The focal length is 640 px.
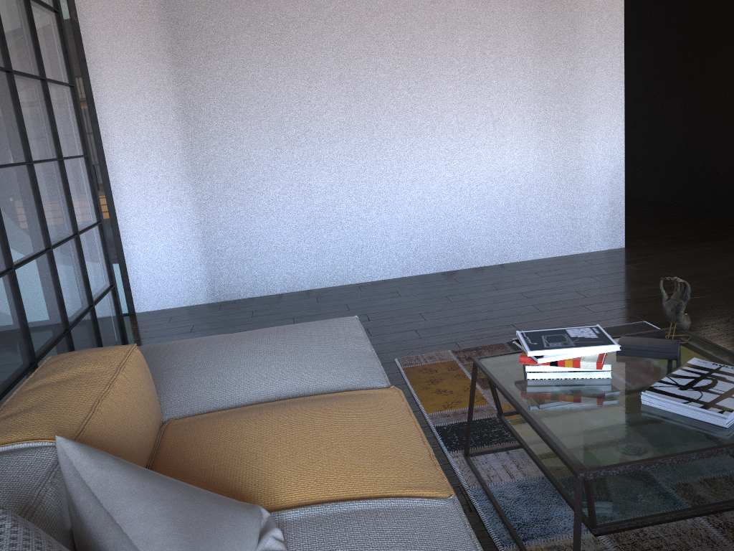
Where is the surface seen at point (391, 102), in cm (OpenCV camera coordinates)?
(18, -131, 473)

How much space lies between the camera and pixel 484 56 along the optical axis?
4756mm

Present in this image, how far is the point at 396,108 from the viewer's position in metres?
4.74

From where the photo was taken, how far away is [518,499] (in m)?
2.02

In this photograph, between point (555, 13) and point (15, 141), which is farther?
point (555, 13)

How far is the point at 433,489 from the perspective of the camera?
4.88 ft

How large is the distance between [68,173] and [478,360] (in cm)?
231

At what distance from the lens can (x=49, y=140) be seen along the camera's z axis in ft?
9.79

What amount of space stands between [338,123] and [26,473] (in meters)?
3.84

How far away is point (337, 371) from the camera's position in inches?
89.0

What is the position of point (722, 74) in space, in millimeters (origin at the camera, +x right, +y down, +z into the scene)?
(3358, -1940, 6009)

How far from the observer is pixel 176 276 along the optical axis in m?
4.78

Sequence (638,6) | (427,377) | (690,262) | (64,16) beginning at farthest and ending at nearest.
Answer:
(638,6), (690,262), (64,16), (427,377)

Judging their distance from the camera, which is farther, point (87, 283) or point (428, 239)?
point (428, 239)

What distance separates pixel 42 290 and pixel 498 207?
3.43 metres

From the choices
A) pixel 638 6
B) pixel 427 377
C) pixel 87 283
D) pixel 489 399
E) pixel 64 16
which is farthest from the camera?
pixel 638 6

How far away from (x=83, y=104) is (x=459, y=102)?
2.71m

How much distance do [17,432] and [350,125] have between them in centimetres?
372

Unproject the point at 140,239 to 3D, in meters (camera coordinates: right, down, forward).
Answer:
(-1.67, -0.30, 4.68)

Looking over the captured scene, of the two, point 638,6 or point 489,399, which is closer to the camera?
point 489,399

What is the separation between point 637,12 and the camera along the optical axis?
7202 mm

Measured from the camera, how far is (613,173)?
5.12 metres

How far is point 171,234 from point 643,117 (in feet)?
18.3
